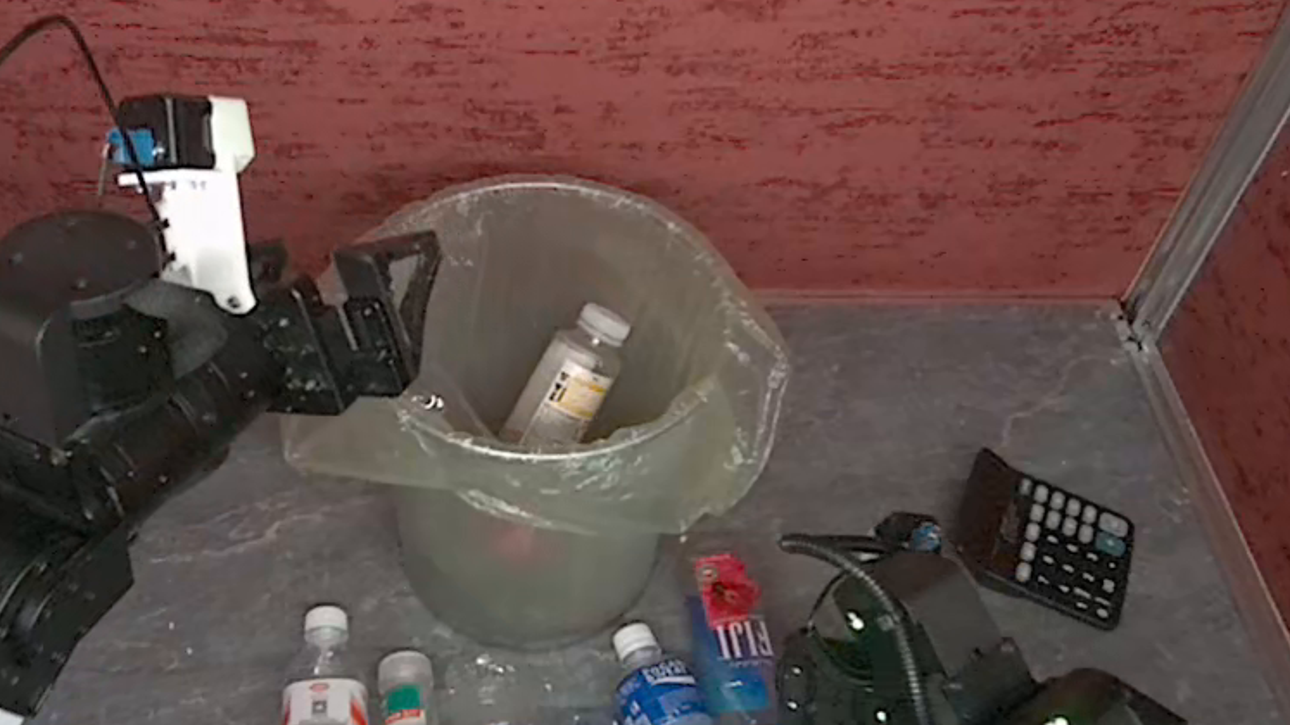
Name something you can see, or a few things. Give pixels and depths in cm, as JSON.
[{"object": "black calculator", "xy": [1016, 534], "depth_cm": 104.1}]
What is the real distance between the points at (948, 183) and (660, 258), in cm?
40.6
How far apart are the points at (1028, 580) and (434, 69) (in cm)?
64.6
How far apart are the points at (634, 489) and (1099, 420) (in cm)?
60.4
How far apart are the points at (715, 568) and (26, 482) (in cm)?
62.4
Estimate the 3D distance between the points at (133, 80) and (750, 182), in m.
0.55
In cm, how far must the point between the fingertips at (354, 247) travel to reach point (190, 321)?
12.3
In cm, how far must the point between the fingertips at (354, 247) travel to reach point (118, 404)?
20.2
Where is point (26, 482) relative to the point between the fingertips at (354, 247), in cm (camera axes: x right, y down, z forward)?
-10.2, 10.9, -16.6
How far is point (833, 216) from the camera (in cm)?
118.3
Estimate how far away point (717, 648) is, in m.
0.93
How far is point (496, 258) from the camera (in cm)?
94.5
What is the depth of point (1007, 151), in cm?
112.8
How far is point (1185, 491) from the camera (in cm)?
111.2
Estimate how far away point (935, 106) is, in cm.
109.1
